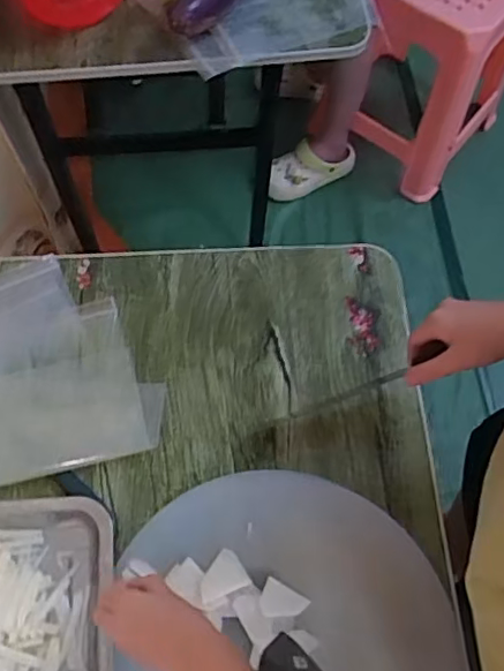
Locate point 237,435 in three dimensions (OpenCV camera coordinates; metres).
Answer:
(-0.018, 0.111, 0.725)

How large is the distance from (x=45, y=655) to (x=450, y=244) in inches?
62.03

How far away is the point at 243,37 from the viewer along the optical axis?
942 millimetres

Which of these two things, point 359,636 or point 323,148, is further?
point 323,148

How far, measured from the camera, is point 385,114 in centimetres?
205.1

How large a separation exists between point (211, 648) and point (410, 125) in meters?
1.916

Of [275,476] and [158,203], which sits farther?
[158,203]

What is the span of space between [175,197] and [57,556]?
112.1cm

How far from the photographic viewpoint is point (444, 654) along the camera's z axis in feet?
2.118

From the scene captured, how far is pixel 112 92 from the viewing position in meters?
1.088

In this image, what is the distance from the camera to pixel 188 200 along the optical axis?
1.644m

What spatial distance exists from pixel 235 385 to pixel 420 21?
99.0cm

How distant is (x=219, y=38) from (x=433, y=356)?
0.576m

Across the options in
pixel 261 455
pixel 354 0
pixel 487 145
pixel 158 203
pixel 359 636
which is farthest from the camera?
pixel 487 145

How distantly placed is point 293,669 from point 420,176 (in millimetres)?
1404

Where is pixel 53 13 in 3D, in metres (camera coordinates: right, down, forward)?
(-0.275, -0.444, 0.892)

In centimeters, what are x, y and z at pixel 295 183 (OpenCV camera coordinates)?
(10.9, -38.7, 169.1)

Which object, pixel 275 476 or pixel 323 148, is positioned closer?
pixel 275 476

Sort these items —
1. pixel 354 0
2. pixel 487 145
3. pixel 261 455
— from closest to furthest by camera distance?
pixel 261 455
pixel 354 0
pixel 487 145

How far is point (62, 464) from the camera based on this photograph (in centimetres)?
67.7

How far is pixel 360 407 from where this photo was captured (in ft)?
2.443

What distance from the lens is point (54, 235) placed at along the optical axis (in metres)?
1.384

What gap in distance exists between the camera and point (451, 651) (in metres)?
0.647
